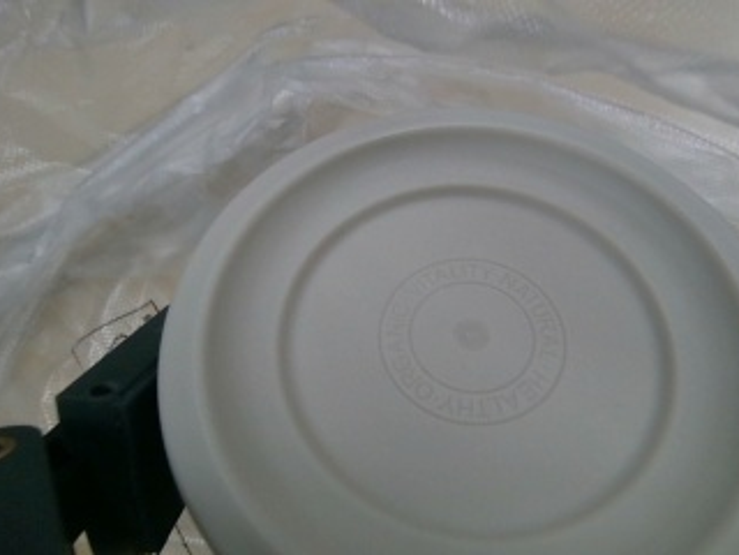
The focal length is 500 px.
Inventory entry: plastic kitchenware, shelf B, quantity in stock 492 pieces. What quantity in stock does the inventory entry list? 492 pieces
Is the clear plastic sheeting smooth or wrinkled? The plastic sheeting is wrinkled.
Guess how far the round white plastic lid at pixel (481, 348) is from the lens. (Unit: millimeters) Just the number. 71
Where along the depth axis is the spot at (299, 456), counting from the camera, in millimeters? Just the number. 63
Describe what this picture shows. A pale round plastic item with a ring of lettering at its centre is seen close up against crumpled translucent plastic, with a dark gripper part at the lower left.
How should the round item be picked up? Grip it gently by its raised outer rim, keeping the loose plastic out of the way.
